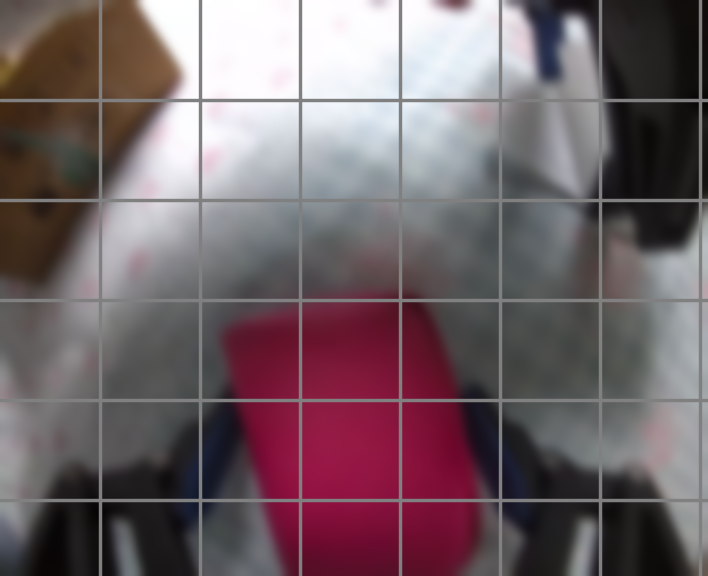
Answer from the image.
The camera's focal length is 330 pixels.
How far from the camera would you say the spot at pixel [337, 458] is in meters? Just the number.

0.078

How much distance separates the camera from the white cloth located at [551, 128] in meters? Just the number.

0.134

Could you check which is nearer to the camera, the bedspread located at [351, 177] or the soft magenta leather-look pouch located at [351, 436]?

soft magenta leather-look pouch

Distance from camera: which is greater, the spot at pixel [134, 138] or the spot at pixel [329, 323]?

spot at pixel [134, 138]

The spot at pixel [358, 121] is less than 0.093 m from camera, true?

No.

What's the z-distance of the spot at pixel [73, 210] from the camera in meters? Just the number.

0.142

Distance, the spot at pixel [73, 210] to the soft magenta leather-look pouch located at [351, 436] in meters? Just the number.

0.199

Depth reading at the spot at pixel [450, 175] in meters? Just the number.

0.133

